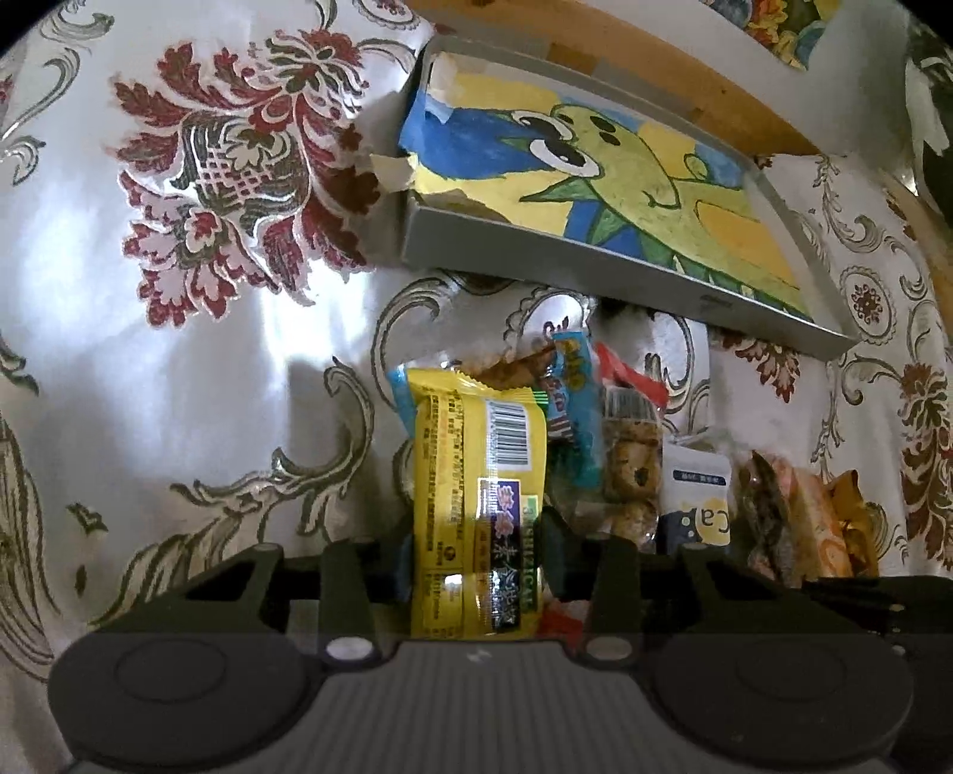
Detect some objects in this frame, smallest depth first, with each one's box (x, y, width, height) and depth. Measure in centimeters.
1. gray box: [403, 36, 455, 325], 18.1 cm
2. orange snack package: [772, 458, 82, 122], 18.9 cm
3. dark brown snack package: [474, 344, 82, 46], 19.2 cm
4. white snack package: [658, 442, 74, 112], 19.5 cm
5. blue snack package: [552, 331, 52, 158], 19.7 cm
6. dark brown snack package: [737, 452, 64, 136], 20.5 cm

